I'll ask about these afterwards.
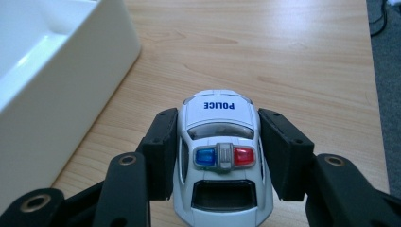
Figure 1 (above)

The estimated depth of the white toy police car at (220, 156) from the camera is 7.6 centimeters.
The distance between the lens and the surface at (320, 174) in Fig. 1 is 6.4 centimeters.
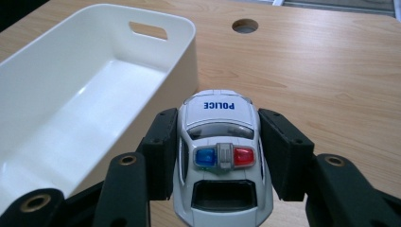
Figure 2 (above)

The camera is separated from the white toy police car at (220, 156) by 7.6 centimeters.
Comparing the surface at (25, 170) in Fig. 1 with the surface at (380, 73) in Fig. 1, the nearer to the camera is the surface at (25, 170) in Fig. 1.
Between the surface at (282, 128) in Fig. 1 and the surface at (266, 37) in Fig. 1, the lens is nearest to the surface at (282, 128) in Fig. 1.
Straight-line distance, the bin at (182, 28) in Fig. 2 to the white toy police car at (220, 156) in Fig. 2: 22.8 centimeters.
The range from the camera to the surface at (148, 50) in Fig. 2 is 33.0 centimeters.
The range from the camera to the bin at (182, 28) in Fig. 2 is 26.5 centimeters.
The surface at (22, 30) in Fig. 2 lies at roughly 47.8 centimeters from the camera.
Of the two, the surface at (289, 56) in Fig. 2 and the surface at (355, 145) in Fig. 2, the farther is the surface at (289, 56) in Fig. 2.
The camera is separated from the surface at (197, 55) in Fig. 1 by 26.4 centimeters.
